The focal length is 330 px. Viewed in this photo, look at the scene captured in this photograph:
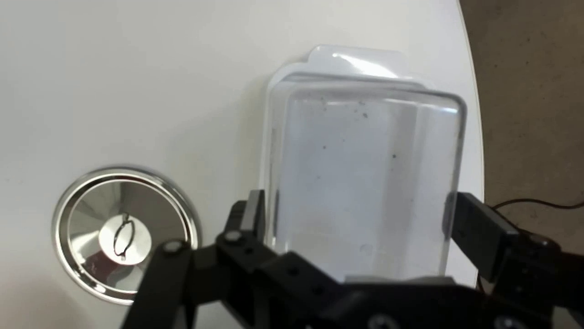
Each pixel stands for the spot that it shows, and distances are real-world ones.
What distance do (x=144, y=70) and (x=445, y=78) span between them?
0.621 feet

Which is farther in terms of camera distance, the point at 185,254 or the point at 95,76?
the point at 95,76

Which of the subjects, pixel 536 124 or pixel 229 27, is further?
pixel 536 124

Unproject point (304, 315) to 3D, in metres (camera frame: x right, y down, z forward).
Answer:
(0.003, 0.037, 0.082)

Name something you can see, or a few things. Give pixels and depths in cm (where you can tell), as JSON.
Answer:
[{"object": "small lid", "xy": [125, 238], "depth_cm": 23.2}, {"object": "clear bowl", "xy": [365, 173]}]

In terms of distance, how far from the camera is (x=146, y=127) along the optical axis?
220 mm

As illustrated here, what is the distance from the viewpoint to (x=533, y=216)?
1060 millimetres

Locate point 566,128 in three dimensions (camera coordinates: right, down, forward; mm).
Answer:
(816, -112, 1002)

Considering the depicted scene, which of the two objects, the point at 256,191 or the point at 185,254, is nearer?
the point at 185,254

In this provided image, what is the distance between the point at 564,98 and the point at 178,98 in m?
1.168

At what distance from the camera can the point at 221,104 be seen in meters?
0.217

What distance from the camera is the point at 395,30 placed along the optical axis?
0.677 ft

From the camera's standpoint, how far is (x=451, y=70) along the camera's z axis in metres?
0.209

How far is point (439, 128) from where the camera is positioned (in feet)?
0.684

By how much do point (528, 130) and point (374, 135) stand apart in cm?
102.5

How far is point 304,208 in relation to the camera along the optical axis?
0.733 ft

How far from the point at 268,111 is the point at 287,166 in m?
0.037

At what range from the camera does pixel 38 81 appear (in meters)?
0.214
